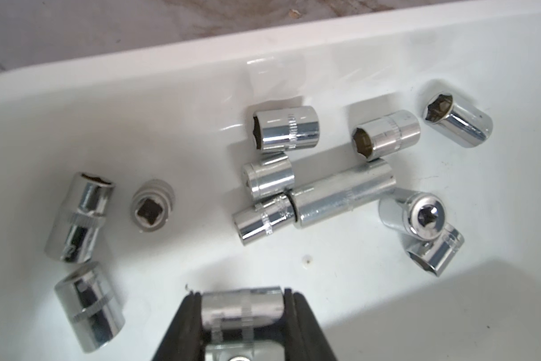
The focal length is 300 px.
Query: How far back from the lens is the held socket at (240, 312), in centimetres? Roughly is fine. Just the number.
Result: 8
